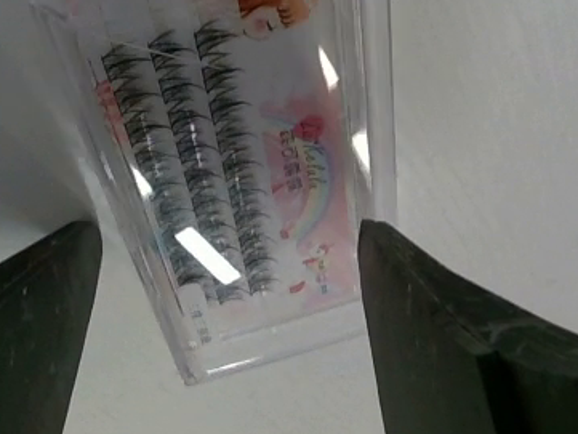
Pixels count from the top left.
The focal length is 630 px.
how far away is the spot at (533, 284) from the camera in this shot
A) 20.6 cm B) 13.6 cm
A) 20.6 cm
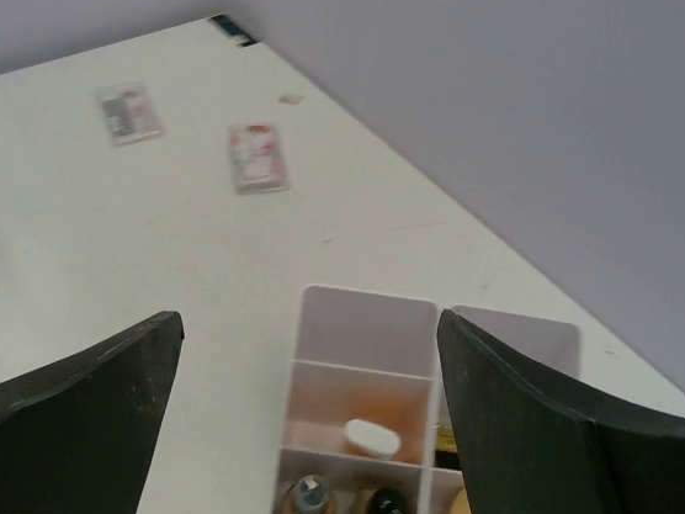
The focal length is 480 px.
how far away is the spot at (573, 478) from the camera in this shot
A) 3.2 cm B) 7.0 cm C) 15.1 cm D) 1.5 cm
B) 7.0 cm
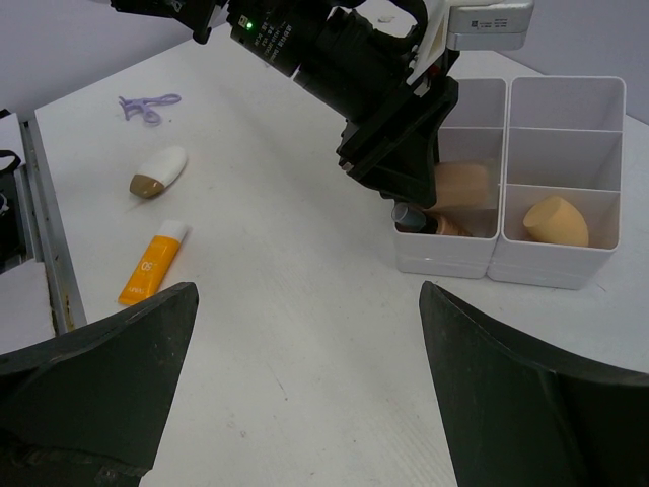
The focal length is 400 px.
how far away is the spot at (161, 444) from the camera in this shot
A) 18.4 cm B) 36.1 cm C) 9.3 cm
B) 36.1 cm
